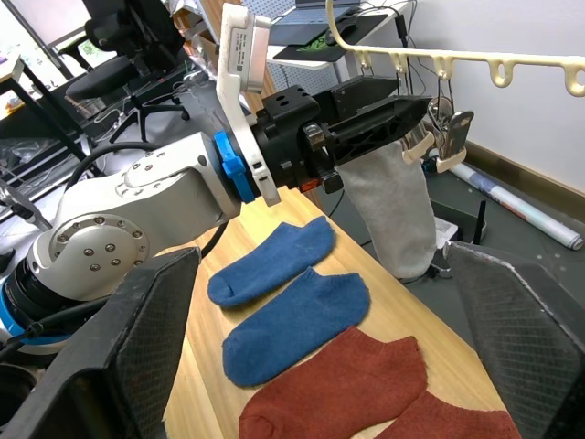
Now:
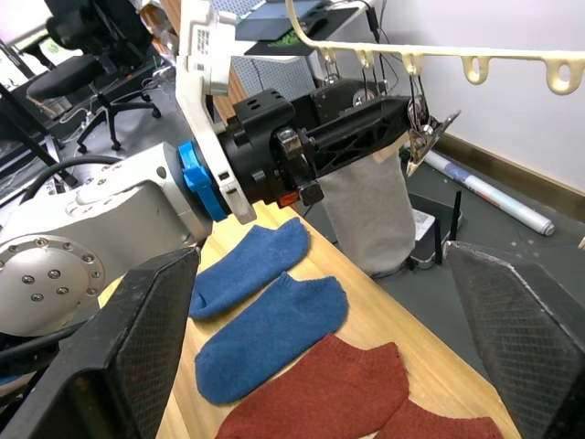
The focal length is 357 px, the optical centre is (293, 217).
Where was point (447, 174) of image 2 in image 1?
[472, 184]
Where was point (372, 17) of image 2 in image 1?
[401, 25]
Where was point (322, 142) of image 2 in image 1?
moved
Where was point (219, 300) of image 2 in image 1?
[247, 291]
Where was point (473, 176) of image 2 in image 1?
[498, 186]
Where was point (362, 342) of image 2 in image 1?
[383, 335]
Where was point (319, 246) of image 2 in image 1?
[344, 244]
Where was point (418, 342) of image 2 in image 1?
[437, 338]
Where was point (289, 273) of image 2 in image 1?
[314, 269]
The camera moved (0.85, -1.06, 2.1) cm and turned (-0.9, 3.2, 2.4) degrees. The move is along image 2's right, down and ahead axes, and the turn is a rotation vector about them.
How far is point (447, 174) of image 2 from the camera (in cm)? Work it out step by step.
In image 1: (472, 184)
Lens distortion: small
With the camera's turn undone = (472, 184) rotated by (0.9, -3.2, -2.4) degrees = (446, 172)
Shift in y = 172 - 174 = -2 px, too small to triangulate
Estimated depth ≈ 114.9 cm
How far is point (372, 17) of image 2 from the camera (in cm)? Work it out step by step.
In image 1: (401, 25)
Lens distortion: small
With the camera's turn undone = (401, 25) rotated by (0.9, -3.2, -2.4) degrees = (372, 17)
Shift in x = 372 - 372 = 0 px, too small to triangulate
Estimated depth ≈ 96.1 cm
